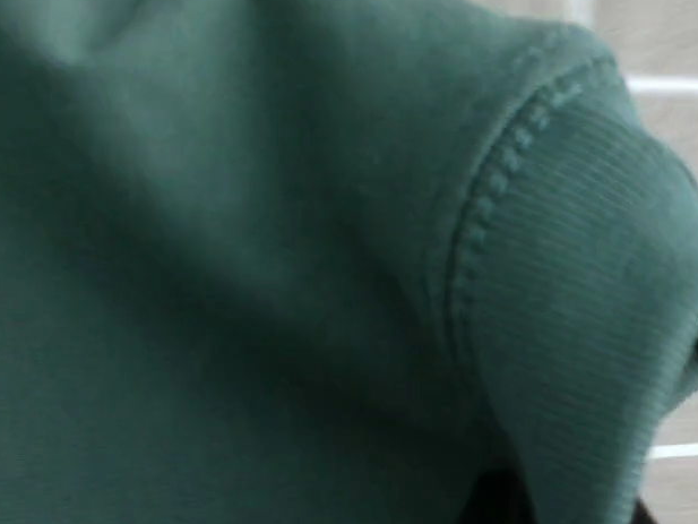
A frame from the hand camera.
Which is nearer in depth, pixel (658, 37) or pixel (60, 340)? pixel (60, 340)
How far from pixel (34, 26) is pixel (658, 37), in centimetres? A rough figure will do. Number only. 12
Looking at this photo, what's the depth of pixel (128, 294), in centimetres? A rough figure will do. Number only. 17
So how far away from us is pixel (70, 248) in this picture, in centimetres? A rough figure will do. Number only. 17
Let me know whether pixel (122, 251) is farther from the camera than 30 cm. No.
